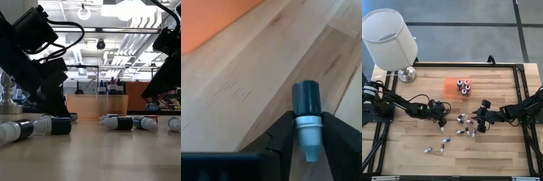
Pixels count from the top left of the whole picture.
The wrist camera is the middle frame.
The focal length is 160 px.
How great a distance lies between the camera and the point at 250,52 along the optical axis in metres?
0.13

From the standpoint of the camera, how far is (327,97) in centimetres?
11.7

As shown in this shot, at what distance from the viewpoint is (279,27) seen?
145 millimetres

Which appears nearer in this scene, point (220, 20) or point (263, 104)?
point (263, 104)

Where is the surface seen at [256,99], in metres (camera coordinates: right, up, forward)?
(-0.010, -0.006, 0.118)

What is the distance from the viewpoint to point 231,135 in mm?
108

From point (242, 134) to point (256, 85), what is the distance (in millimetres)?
35

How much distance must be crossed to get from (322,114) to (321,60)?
0.170 ft

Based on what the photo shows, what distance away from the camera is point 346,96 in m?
0.12

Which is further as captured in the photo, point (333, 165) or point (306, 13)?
point (306, 13)

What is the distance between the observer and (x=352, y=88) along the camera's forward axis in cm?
11.9

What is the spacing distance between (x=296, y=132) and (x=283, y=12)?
0.11m

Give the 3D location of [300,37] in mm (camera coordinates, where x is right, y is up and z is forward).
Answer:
(25, 47, 140)

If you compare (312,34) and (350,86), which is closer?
(350,86)

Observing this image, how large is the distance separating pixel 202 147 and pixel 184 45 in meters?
0.08

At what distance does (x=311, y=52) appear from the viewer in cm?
13.3

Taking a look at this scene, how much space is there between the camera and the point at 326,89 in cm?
12.0

